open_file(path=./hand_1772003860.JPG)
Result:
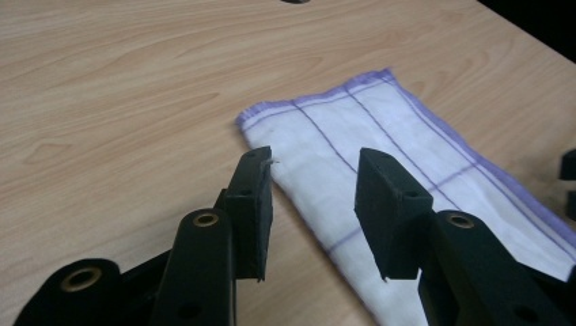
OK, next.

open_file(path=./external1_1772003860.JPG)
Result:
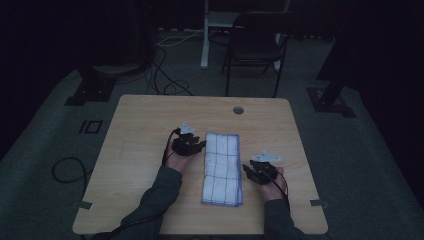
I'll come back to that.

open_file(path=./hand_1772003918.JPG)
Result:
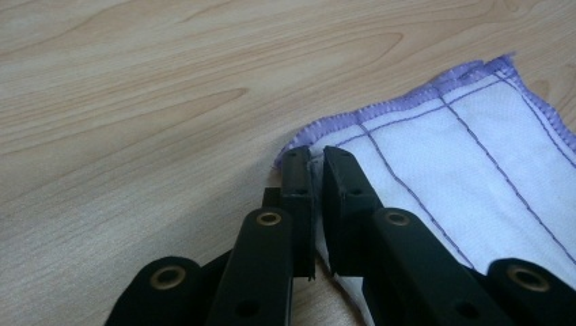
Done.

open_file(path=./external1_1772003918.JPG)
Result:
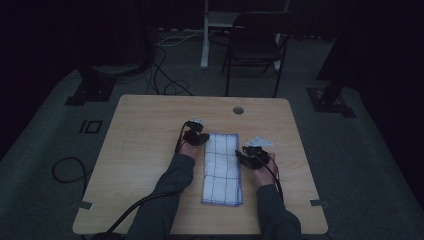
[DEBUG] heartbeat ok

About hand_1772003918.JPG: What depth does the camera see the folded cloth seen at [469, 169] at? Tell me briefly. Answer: Maybe 11.2 centimetres.
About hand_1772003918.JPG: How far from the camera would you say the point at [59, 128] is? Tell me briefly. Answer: Somewhere near 10.4 centimetres.
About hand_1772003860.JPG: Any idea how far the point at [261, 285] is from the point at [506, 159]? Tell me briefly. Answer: Estimated: 20.5 centimetres.
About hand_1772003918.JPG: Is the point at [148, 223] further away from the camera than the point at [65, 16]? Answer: no
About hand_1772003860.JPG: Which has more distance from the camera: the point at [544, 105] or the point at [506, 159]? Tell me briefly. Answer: It's the point at [544, 105].
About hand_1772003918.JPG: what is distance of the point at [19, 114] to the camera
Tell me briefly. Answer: Looks like 10.3 centimetres.
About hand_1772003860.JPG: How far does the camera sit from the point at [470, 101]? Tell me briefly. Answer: The point at [470, 101] sits about 25.6 centimetres away.
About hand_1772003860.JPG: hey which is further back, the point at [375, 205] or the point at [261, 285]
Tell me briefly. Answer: Looks like the point at [261, 285].
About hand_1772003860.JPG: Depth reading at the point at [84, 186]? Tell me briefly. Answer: Around 15.0 centimetres.
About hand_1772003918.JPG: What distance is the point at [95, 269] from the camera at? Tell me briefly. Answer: 8.8 centimetres or so.
